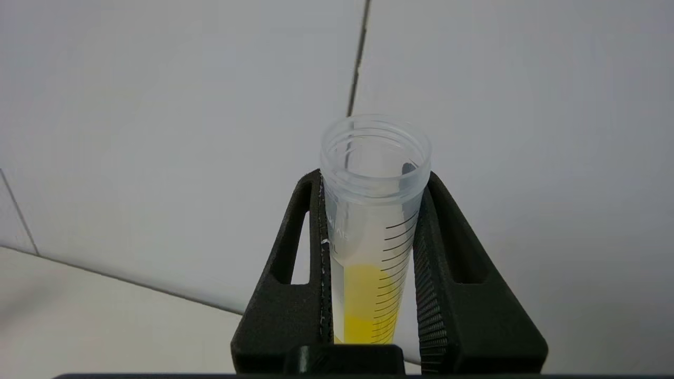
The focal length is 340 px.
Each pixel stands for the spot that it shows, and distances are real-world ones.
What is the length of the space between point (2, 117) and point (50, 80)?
0.090 meters

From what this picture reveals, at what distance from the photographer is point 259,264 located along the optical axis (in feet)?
1.318

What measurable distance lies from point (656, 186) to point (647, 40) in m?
0.115

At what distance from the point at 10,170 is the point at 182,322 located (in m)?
0.271

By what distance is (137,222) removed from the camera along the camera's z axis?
0.405 metres

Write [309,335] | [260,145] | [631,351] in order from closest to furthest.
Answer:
[309,335]
[260,145]
[631,351]

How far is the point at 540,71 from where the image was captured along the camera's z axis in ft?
0.799

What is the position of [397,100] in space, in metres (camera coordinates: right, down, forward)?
(0.046, -0.075, 0.274)

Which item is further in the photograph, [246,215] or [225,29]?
[246,215]

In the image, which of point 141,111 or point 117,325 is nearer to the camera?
point 141,111

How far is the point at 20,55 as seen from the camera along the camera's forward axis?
32.0 centimetres

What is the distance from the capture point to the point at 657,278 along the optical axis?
30.9 cm

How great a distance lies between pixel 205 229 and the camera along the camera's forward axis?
1.274 feet

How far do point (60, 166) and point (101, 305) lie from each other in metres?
0.174

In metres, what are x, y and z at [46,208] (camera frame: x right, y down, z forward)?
(-0.366, 0.018, 0.424)

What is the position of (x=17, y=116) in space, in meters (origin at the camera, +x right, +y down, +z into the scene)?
(-0.339, -0.082, 0.358)

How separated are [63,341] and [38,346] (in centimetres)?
2.2

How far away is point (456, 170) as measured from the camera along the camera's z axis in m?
0.294

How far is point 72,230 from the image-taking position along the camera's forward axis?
1.431 ft

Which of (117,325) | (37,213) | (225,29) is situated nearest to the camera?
(225,29)

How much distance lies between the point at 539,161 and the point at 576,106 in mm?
48

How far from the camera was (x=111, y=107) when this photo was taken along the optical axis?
330mm

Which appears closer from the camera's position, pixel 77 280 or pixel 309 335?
pixel 309 335
